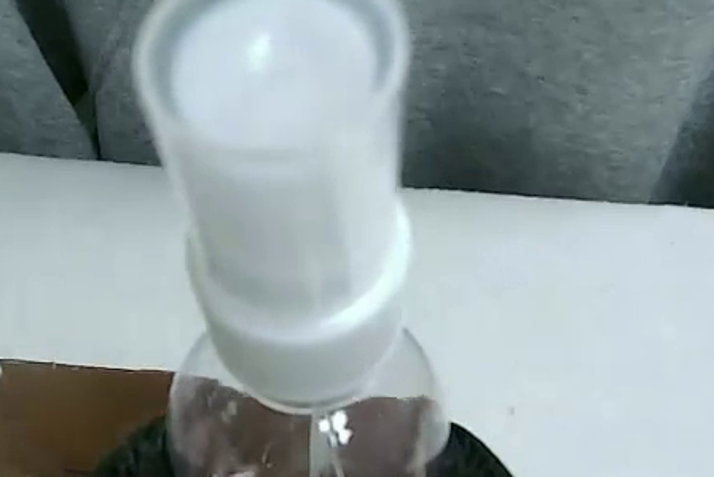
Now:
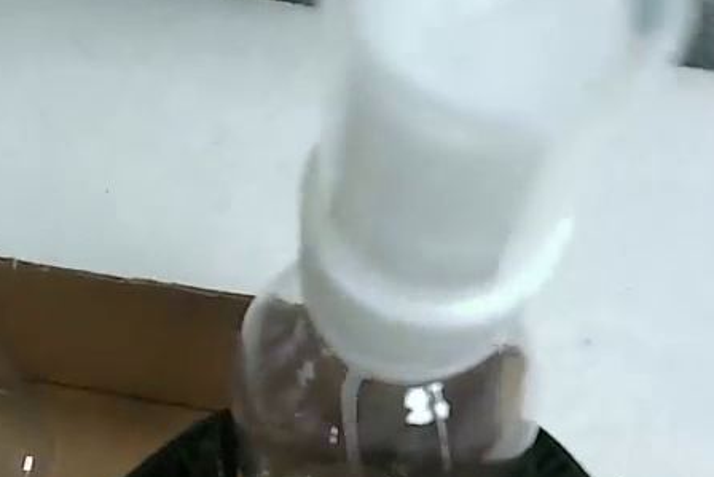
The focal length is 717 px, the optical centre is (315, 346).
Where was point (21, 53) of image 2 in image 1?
[76, 261]
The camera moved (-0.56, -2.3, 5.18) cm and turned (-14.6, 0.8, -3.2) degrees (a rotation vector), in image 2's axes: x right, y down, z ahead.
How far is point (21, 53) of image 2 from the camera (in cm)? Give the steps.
Same point in image 1: (76, 261)
Lens distortion: small
Corrected for the turn = (76, 261) rotated by (14.6, -0.8, 3.2) degrees = (59, 50)
Disparity in x = 59 − 21 = 38 px
Pixels from centre = 59 − 315 = -256 px
Depth = (focal length × move right − pixels from centre × move ahead) ÷ disparity = (717 × (-0.56) − (-256) × 5.18) ÷ 38 = (-401.52 − (-1326.08)) ÷ 38 = 924.56 ÷ 38 = 24.3 cm
